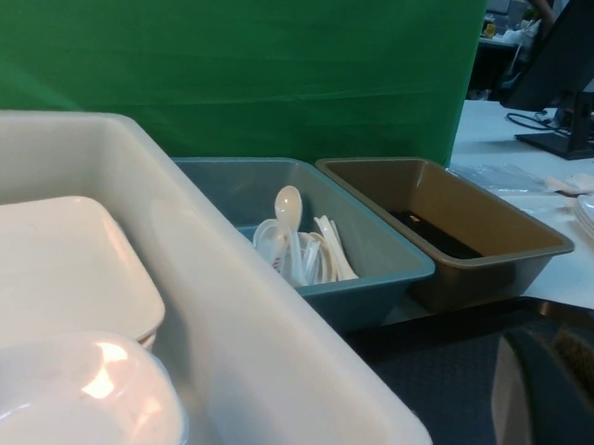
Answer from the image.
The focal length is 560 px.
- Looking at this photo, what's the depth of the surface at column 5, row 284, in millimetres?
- The depth is 496 mm.
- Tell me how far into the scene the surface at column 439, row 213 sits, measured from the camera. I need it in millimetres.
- I'd estimate 851 mm.
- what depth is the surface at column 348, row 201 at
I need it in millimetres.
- About 676 mm.
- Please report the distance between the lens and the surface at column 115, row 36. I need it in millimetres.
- The surface at column 115, row 36 sits about 587 mm away.
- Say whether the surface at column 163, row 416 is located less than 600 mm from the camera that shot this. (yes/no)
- Yes
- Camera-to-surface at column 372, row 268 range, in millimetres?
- Roughly 632 mm from the viewpoint.
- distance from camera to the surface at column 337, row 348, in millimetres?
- Maybe 329 mm.
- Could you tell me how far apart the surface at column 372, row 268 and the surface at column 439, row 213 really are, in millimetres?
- Looks like 264 mm.
